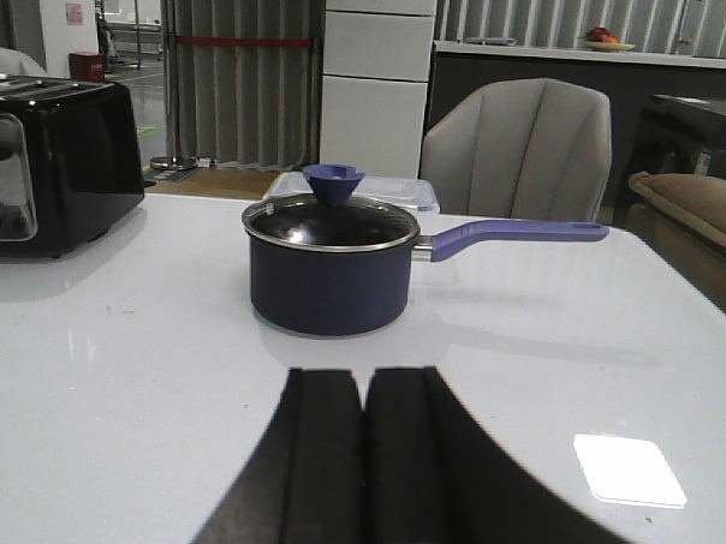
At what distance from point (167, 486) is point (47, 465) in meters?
0.080

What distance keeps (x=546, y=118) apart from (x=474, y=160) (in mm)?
208

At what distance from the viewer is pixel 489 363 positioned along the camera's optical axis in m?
0.522

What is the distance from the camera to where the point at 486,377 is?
502mm

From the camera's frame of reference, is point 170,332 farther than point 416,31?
No

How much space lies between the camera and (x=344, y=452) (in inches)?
3.50

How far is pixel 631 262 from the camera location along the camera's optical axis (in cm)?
77.8

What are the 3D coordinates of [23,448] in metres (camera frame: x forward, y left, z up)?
(0.386, 0.219, -0.114)

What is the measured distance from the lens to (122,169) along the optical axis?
75.9cm

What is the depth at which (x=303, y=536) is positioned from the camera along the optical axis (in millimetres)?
72

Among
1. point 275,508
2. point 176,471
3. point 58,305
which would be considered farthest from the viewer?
point 58,305

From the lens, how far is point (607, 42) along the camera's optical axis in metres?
3.284

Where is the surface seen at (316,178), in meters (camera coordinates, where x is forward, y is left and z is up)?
(0.545, 0.043, 0.087)

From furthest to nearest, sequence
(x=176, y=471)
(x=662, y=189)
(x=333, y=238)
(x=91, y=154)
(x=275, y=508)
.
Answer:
(x=662, y=189) → (x=91, y=154) → (x=333, y=238) → (x=176, y=471) → (x=275, y=508)

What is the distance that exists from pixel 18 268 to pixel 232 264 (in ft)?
0.738

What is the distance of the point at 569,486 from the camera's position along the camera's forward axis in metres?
0.389

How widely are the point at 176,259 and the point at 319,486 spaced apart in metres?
0.641

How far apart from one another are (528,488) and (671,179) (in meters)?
1.694

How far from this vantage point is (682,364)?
545 mm

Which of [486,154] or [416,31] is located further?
[416,31]

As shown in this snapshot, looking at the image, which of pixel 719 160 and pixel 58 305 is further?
pixel 719 160

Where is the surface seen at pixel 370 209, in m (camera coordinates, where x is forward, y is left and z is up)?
(0.588, -0.008, 0.062)

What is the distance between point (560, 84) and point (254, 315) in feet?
4.157
